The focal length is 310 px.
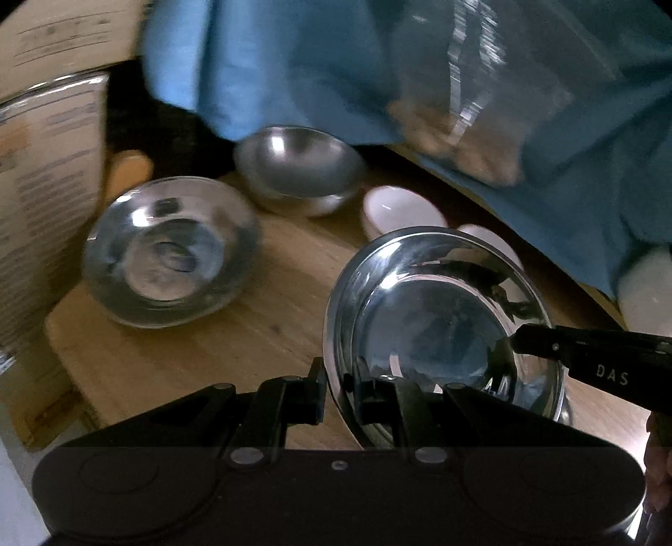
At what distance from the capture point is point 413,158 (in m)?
0.311

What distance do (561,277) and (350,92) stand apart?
1.201ft

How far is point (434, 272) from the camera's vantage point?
19.9 cm

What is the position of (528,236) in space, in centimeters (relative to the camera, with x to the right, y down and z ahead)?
(19.9, -5.5, 28.8)

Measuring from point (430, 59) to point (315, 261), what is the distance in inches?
8.53

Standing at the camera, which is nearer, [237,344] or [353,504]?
[353,504]

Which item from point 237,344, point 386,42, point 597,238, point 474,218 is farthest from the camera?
point 474,218

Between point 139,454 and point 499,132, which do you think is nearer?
point 139,454

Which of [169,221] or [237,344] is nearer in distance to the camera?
[237,344]

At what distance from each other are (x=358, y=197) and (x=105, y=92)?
28.9 cm

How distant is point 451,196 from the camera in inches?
15.47

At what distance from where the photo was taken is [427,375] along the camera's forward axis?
0.170 metres

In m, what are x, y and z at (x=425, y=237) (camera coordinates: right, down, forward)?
(0.051, -0.030, 0.183)

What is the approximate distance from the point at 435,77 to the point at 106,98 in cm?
30.0

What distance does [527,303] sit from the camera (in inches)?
7.36

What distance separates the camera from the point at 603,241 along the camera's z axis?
0.270 meters

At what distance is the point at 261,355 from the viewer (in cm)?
21.3

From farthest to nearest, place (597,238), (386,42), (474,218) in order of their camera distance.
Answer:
(474,218) > (597,238) > (386,42)

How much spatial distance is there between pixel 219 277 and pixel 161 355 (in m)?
0.078

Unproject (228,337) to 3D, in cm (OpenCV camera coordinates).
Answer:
(-8.0, 3.6, 21.4)

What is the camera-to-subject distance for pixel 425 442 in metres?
0.064

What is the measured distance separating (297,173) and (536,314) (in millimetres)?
250

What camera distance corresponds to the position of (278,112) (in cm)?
28.8
